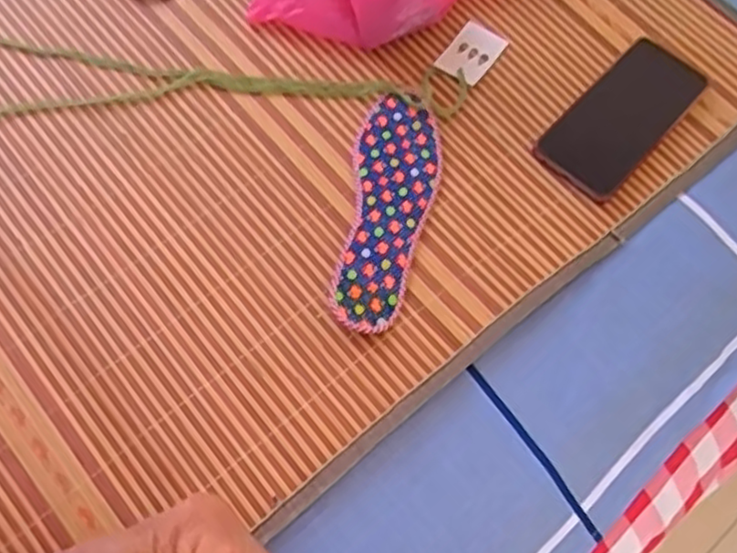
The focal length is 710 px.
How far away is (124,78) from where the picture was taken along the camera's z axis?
61.2 cm

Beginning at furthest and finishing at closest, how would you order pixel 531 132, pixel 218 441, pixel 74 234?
pixel 531 132 > pixel 74 234 > pixel 218 441

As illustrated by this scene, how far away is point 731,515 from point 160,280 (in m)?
0.872

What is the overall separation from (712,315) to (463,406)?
22.0 centimetres

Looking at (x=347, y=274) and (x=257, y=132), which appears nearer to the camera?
(x=347, y=274)

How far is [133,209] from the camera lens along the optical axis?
55.4 cm

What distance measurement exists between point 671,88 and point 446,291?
10.98 inches

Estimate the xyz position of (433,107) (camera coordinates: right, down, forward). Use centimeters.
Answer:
(5.5, -14.4, 60.3)

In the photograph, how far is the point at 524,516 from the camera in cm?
50.3

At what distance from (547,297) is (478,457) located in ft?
0.435

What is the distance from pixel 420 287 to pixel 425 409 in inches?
3.65

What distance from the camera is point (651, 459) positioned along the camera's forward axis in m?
0.527

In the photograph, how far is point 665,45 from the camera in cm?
64.9

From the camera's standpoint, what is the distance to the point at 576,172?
1.926ft

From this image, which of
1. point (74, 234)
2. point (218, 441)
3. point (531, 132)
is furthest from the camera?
point (531, 132)

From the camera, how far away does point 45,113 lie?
0.590 m

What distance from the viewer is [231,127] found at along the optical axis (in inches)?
23.18

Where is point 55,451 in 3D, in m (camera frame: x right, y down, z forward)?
(-0.217, 0.121, 0.492)

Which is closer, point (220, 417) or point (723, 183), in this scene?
point (220, 417)

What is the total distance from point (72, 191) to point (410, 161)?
0.270m

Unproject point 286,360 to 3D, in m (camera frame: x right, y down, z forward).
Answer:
(-0.059, 0.061, 0.516)

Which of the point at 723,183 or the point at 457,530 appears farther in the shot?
the point at 723,183

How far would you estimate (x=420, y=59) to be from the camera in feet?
2.045
